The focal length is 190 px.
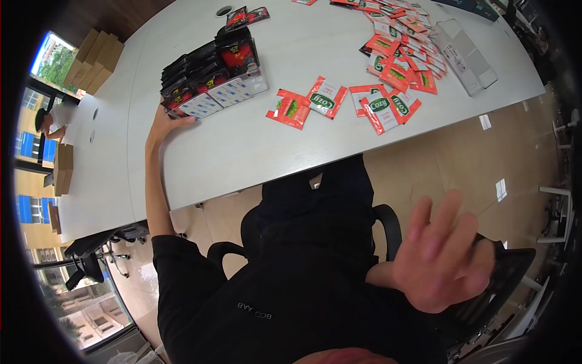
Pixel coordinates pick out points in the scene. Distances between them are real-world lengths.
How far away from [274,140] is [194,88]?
0.586ft

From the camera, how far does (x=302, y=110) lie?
336mm

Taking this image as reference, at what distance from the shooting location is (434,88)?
318 mm

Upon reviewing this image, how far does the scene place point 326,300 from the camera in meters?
0.385

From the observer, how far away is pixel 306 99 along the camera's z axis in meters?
0.337

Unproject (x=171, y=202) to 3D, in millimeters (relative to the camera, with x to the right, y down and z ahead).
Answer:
(-289, 76, 341)

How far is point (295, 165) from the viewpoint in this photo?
13.16 inches

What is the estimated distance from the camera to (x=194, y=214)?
1.038 meters

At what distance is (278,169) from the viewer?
336 mm

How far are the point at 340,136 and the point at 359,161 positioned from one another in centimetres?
29.6

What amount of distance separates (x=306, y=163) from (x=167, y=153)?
325 millimetres

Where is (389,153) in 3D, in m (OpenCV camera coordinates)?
(0.518, -0.091, 0.991)

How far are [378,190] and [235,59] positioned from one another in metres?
1.001

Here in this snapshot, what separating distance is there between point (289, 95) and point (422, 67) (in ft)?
1.043

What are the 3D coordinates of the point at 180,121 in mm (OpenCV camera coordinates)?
(-250, -99, 323)

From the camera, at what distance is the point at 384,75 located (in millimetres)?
322

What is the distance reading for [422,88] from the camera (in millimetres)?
323
